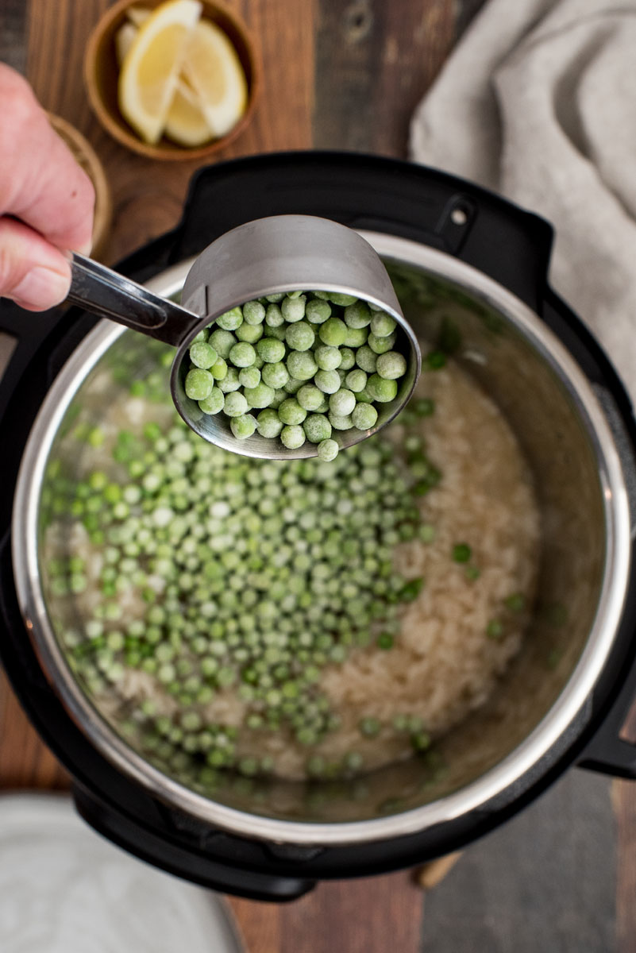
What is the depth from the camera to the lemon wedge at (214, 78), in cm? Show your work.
Edges: (193, 32), (235, 124)
Actual size across the line of sight ≈ 4.5 cm
Apparent size = √((235 − 193)² + (124 − 32)²) = 101 px
Focal length ≈ 1850 px
Depth = focal length × actual size ÷ apparent size = 1850 × 4.5 ÷ 101 = 82.4 cm
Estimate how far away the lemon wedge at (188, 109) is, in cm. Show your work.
Edges: (179, 79), (206, 143)
Actual size across the line of sight ≈ 3.1 cm
Apparent size = √((206 − 179)² + (143 − 79)²) = 69 px
Depth = focal length × actual size ÷ apparent size = 1850 × 3.1 ÷ 69 = 83.1 cm
